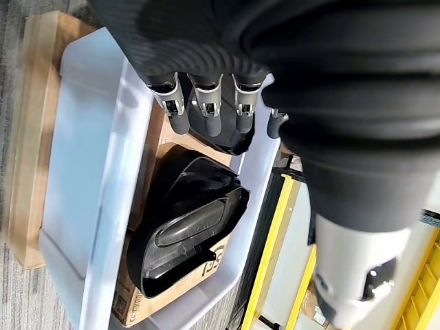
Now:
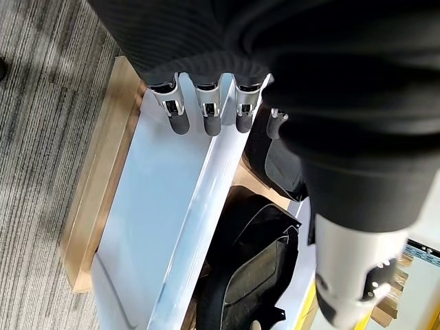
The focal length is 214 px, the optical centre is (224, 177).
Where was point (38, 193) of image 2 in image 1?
out of view
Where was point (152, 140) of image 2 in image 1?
[76, 105]
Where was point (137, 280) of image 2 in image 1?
[84, 240]
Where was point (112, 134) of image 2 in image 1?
[33, 104]
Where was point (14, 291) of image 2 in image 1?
out of view
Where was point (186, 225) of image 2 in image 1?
[110, 172]
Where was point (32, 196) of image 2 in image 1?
out of view
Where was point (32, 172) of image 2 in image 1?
out of view
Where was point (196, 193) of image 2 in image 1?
[114, 142]
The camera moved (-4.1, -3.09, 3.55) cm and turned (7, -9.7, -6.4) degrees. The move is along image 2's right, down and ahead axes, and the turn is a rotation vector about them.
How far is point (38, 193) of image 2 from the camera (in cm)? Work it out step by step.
Same point in image 1: out of view, so can't triangulate
Depth ≈ 46.8 cm
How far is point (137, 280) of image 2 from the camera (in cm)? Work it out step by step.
Same point in image 1: (84, 240)
Lens distortion: small
Corrected for the turn = (84, 240) rotated by (-7, 9.7, 6.4) degrees = (120, 249)
Parallax in y = 249 - 280 = -31 px
Pixels from centre = 249 - 177 = 72 px
Depth = (focal length * move down - pixels from centre * move ahead) / parallax = (214 * (-3.09) - 72 * 3.55) / (-31) = (-661.26 - 255.6) / (-31) = -916.86 / (-31) = 29.6 cm
